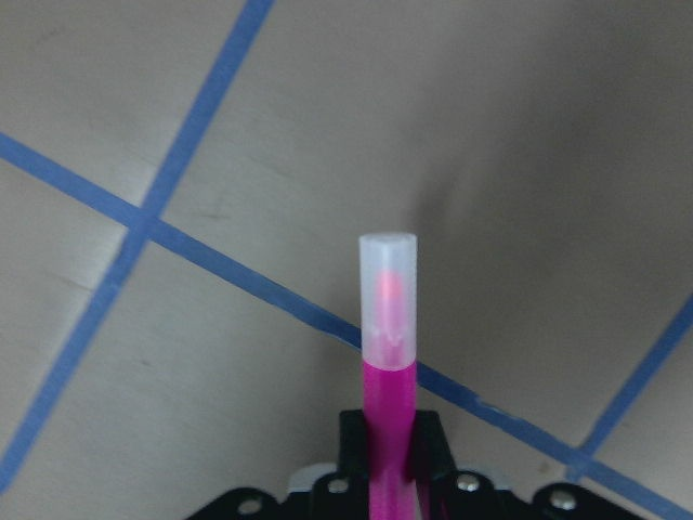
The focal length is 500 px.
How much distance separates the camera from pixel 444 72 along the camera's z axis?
8.42 inches

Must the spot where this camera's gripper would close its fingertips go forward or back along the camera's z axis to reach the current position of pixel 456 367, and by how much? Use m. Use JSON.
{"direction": "forward", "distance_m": 0.080}

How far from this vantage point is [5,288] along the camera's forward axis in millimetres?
227

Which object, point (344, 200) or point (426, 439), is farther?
point (344, 200)

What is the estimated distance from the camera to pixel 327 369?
0.782 feet

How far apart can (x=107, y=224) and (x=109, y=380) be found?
0.074 metres

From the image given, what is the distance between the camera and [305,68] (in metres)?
0.212

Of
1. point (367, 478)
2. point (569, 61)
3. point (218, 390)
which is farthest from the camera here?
point (218, 390)

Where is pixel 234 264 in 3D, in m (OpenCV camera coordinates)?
(-0.052, 0.001, 0.228)

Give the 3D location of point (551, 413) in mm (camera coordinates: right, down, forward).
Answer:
(99, 74, 245)

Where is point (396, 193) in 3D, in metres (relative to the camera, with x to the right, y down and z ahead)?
(0.021, -0.031, 0.223)

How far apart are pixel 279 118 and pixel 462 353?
136mm

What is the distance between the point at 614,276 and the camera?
0.233 m

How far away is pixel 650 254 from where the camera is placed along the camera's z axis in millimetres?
231

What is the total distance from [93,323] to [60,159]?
0.074 m

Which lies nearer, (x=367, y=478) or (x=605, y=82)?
(x=367, y=478)

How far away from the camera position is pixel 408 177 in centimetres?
22.2

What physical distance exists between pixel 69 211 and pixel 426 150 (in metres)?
0.159

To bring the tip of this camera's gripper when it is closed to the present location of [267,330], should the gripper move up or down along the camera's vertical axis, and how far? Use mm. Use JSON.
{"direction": "up", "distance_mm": 25}

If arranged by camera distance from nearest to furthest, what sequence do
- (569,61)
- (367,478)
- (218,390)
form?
(367,478)
(569,61)
(218,390)

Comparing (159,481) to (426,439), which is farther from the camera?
(159,481)

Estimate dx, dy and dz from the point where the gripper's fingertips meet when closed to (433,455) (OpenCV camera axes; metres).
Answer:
(0.009, -0.007, -0.030)

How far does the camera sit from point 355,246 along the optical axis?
0.228 m

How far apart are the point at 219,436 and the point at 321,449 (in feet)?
0.163

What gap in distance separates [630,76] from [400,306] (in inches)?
6.23

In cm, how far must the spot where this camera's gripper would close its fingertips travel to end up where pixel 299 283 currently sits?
9.2

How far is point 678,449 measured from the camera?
0.251 m
